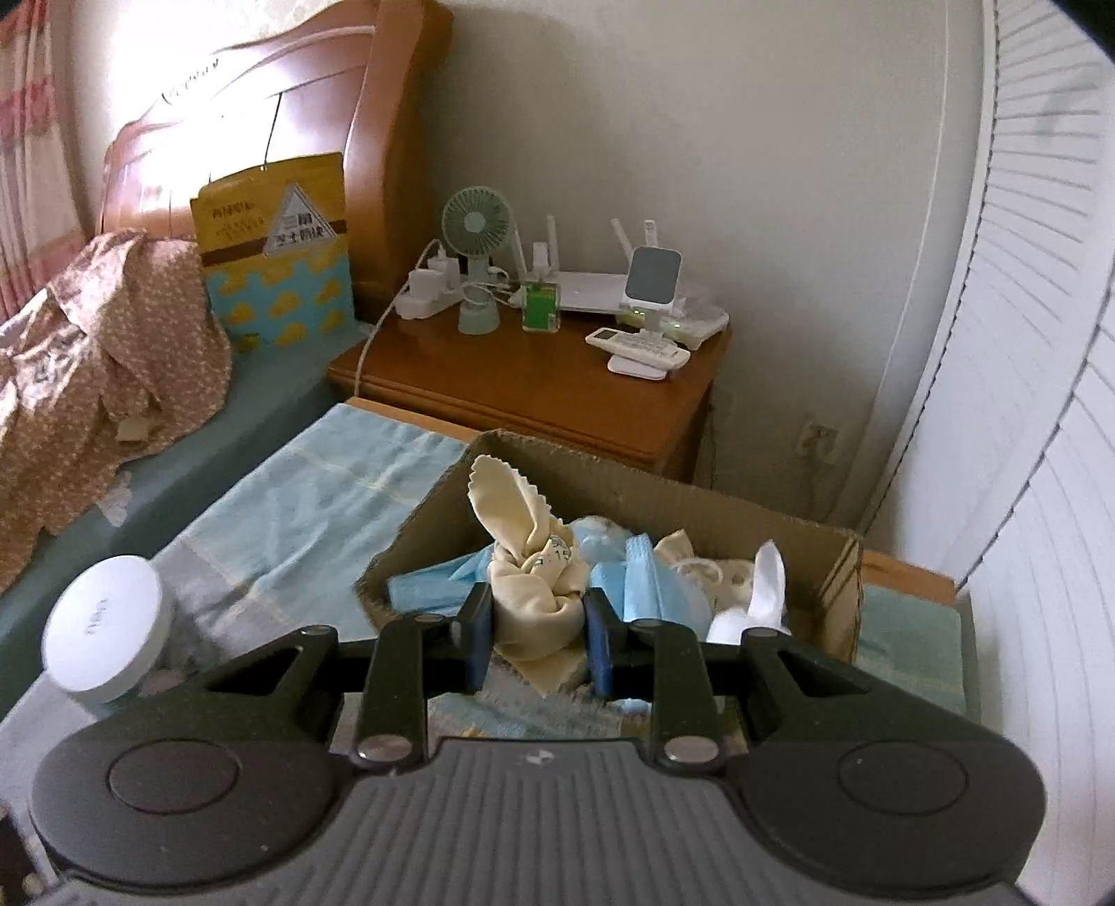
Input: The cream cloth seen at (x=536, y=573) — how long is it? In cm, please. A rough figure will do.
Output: 6 centimeters end to end.
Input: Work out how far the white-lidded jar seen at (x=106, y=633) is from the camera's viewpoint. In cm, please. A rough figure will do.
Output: That's 20 centimeters.
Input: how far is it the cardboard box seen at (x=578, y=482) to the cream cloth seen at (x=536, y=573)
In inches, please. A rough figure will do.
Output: 7 inches or so.
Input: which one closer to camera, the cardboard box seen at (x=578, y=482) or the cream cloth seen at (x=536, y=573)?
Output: The cream cloth, it seems.
